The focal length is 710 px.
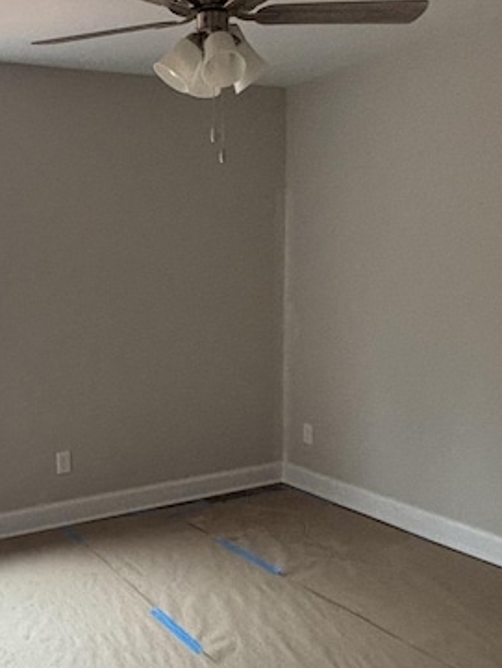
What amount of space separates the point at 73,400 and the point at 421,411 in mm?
1893

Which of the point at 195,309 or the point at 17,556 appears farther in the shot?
the point at 195,309

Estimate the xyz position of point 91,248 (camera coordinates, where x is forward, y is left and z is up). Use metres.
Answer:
(3.98, 0.90, 0.45)

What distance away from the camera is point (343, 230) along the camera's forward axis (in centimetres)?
431

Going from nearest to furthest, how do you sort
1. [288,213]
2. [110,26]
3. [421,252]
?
1. [110,26]
2. [421,252]
3. [288,213]

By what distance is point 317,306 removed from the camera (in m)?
4.51

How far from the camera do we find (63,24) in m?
3.13

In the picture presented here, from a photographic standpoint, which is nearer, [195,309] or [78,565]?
[78,565]

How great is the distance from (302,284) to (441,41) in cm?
146

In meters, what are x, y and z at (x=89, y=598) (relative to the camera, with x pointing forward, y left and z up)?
(3.05, 0.74, -1.21)

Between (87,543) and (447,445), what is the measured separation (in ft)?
6.38

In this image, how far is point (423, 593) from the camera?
3.23m

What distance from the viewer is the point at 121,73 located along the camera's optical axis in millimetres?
4052

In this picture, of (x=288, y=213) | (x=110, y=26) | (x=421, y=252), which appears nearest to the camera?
(x=110, y=26)

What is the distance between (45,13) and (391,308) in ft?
7.28

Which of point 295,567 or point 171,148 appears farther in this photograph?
point 171,148

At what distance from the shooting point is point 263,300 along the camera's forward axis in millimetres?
4647

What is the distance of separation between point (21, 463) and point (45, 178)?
5.09 feet

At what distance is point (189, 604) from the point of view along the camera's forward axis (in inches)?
119

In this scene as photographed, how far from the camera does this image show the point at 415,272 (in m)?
3.91

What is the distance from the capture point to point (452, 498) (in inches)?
148

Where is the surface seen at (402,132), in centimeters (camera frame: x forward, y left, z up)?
(394, -72, 98)

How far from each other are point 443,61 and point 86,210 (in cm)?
188
